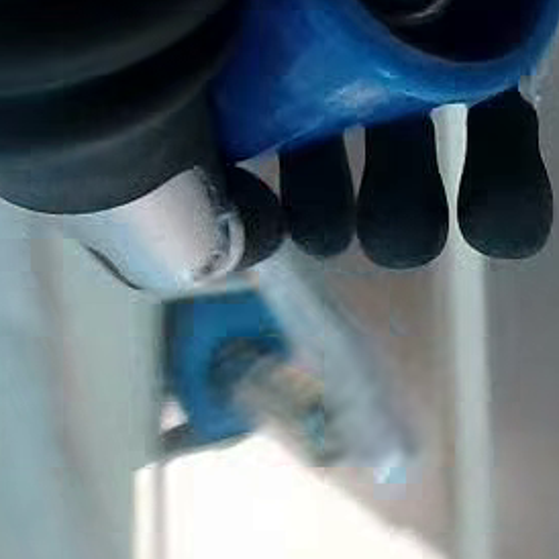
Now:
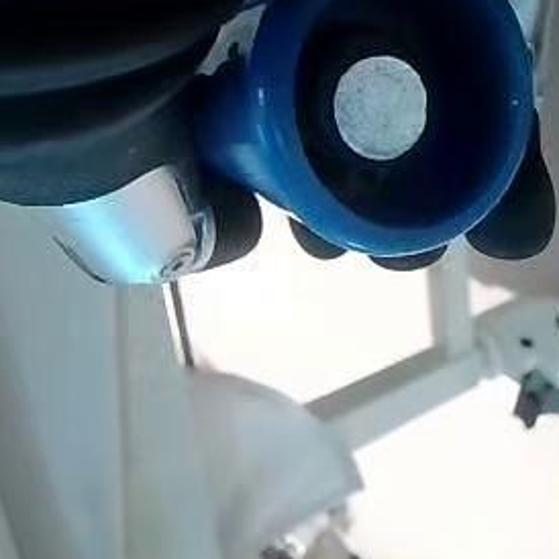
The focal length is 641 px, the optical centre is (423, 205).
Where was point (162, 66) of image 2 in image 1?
on the gripper
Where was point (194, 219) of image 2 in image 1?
on the gripper
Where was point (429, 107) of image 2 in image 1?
moved
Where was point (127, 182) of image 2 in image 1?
on the gripper
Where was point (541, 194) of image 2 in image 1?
on the gripper
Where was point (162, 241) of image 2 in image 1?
on the gripper
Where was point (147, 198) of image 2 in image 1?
on the gripper
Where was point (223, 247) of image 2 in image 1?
on the gripper
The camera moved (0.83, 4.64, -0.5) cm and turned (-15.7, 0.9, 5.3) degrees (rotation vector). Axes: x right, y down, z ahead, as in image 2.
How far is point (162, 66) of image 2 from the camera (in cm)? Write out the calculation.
In image 1: it moves with the camera, so can't triangulate
Depth by eye ~ 6.4 cm
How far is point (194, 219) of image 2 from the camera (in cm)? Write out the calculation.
In image 1: it moves with the camera, so can't triangulate
Depth by eye ~ 9.2 cm
